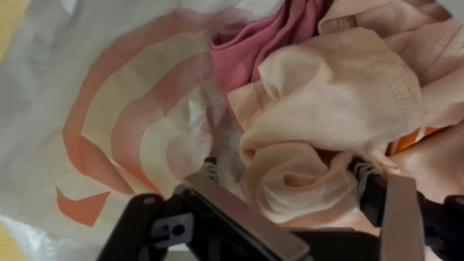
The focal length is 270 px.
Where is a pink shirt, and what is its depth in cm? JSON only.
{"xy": [249, 54], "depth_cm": 16.2}
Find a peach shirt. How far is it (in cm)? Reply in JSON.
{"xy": [326, 98], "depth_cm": 12.9}
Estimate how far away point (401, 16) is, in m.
0.14
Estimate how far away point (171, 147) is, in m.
0.22
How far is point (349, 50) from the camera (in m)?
0.13
